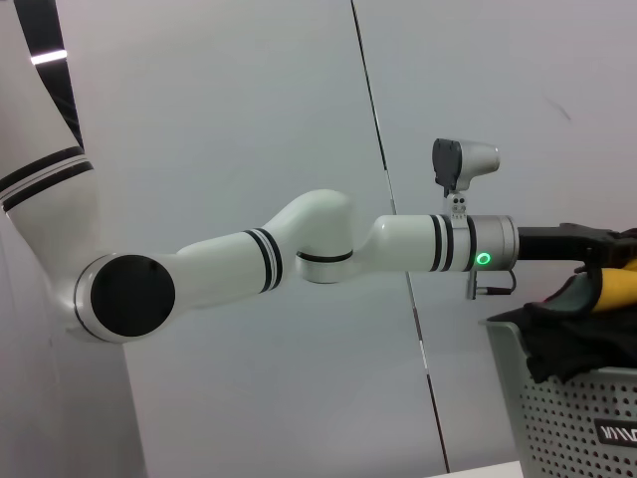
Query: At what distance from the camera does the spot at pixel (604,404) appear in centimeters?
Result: 51.2
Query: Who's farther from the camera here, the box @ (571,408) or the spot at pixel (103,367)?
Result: spot at pixel (103,367)
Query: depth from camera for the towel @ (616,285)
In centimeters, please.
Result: 54.9
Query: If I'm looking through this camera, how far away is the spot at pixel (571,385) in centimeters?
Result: 54.6
